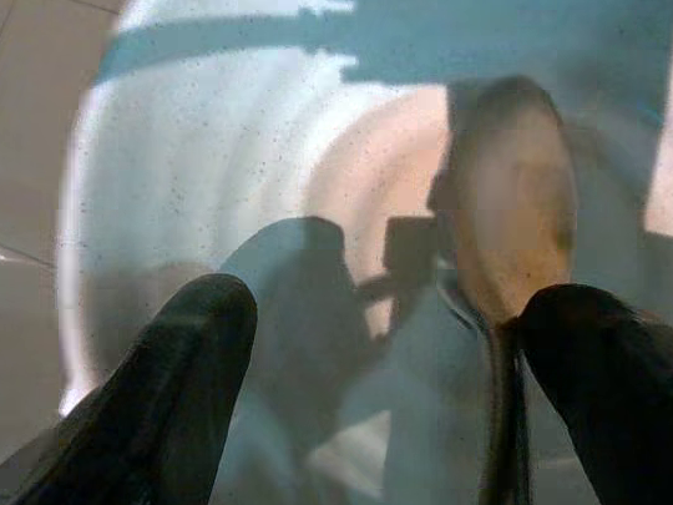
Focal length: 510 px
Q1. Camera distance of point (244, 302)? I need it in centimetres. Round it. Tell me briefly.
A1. Approximately 9 cm.

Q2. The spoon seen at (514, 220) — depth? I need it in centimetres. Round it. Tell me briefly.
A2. The depth is 11 cm.

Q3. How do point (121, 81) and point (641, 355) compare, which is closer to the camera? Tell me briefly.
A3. The nearer one is point (641, 355).

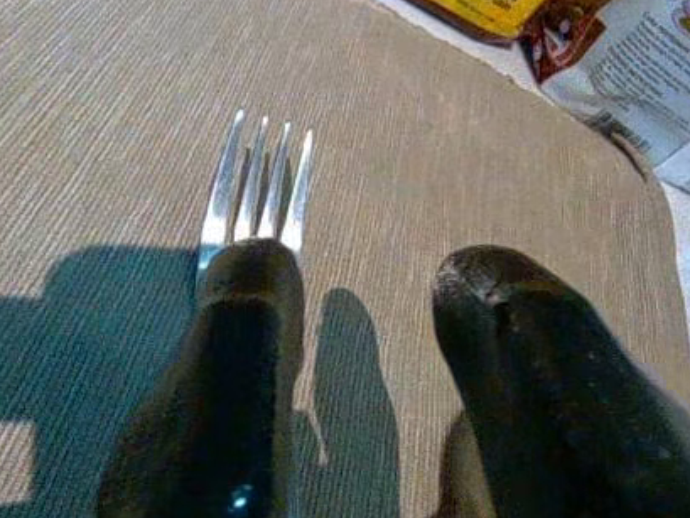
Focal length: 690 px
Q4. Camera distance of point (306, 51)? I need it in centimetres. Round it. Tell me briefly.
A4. Approximately 22 cm.

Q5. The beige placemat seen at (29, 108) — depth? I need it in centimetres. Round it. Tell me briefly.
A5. The depth is 15 cm.

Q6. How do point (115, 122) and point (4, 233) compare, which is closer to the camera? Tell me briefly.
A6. The nearer one is point (4, 233).

